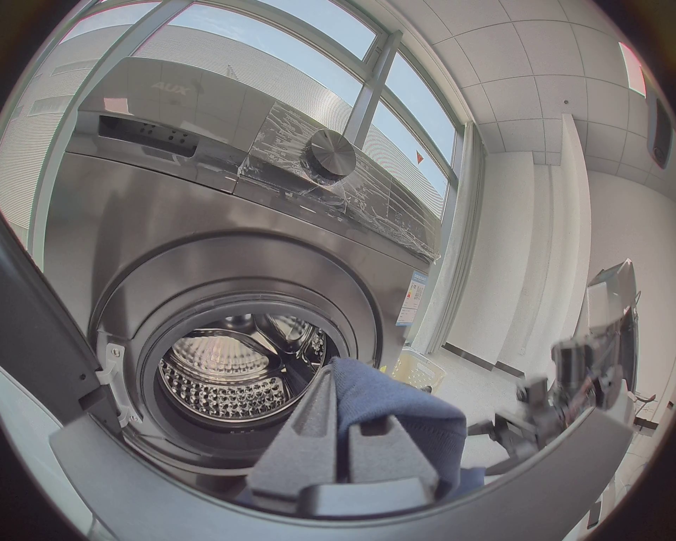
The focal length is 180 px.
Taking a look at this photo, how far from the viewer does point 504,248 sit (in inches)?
66.64

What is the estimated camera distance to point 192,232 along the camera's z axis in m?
0.14

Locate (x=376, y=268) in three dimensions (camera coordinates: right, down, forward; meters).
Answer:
(0.058, -0.002, 0.267)

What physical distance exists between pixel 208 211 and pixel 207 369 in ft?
1.71

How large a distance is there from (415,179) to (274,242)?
1653 millimetres

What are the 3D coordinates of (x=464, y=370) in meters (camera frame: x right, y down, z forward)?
(1.304, 1.037, 1.490)

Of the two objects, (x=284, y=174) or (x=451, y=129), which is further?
(x=451, y=129)

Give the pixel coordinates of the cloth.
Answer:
[394, 409]

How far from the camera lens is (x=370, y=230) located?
24.2 centimetres

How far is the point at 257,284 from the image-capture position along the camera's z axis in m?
0.19

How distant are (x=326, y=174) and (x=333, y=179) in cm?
1.3

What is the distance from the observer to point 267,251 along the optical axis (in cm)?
18.8

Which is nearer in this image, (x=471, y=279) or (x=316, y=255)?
(x=316, y=255)

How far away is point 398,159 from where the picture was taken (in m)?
1.25

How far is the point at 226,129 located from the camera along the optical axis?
0.12 m

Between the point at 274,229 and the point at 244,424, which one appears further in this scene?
the point at 244,424

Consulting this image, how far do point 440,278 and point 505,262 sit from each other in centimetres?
93.2

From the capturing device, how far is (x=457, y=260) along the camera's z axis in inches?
65.83
